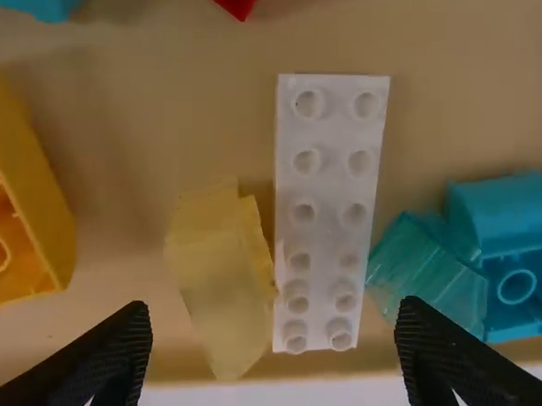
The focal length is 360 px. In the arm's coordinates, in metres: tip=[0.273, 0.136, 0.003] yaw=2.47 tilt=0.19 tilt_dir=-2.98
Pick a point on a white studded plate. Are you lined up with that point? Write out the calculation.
White studded plate: at (324, 205)
Where the gripper would land: (264, 270)
Offset right in the picture ≈ 0.020 m
Offset up in the picture ≈ 0.022 m
Picture right, in the arm's axes = (cos(yaw), sin(yaw)) = (cos(2.47), sin(2.47)) = (-0.783, 0.622)
Picture up, in the arm's axes = (-sin(yaw), cos(yaw)) = (-0.622, -0.783)
Move = offset right * picture right + offset up * picture up = 0.020 * (-0.783, 0.622) + 0.022 * (-0.622, -0.783) = (-0.029, -0.005) m
Goal = tip + move = (0.273, 0.136) + (-0.029, -0.005) = (0.244, 0.131) m
Distance to move = sqrt((-0.029)^2 + (-0.005)^2) = 0.029 m
Lined up (within 0.02 m)? 0.029 >= 0.02, so no
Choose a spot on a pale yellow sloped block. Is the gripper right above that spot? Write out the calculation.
Pale yellow sloped block: at (219, 284)
Where the gripper would land: (264, 270)
Offset right in the picture ≈ -0.013 m
Offset up in the picture ≈ 0.014 m (measured in the arm's xy plane; from this camera angle, the point appears below the landing spot)
Picture right, in the arm's axes = (cos(yaw), sin(yaw)) = (cos(2.47), sin(2.47)) = (-0.783, 0.622)
Picture up, in the arm's axes = (-sin(yaw), cos(yaw)) = (-0.622, -0.783)
Move = offset right * picture right + offset up * picture up = -0.013 * (-0.783, 0.622) + 0.014 * (-0.622, -0.783) = (0.001, -0.019) m
Goal = tip + move = (0.273, 0.136) + (0.001, -0.019) = (0.274, 0.117) m
Distance to move = sqrt(0.001^2 + (-0.019)^2) = 0.019 m
Lined up (within 0.02 m)? 0.019 < 0.02, so yes
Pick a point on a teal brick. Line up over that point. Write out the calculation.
Teal brick: at (508, 210)
Where the gripper would land: (264, 270)
Offset right in the picture ≈ 0.078 m
Offset up in the picture ≈ 0.021 m
Picture right, in the arm's axes = (cos(yaw), sin(yaw)) = (cos(2.47), sin(2.47)) = (-0.783, 0.622)
Picture up, in the arm's axes = (-sin(yaw), cos(yaw)) = (-0.622, -0.783)
Move = offset right * picture right + offset up * picture up = 0.078 * (-0.783, 0.622) + 0.021 * (-0.622, -0.783) = (-0.074, 0.032) m
Goal = tip + move = (0.273, 0.136) + (-0.074, 0.032) = (0.199, 0.168) m
Distance to move = sqrt((-0.074)^2 + 0.032^2) = 0.081 m
Lined up to begin with (within 0.02 m)? 0.081 >= 0.02, so no
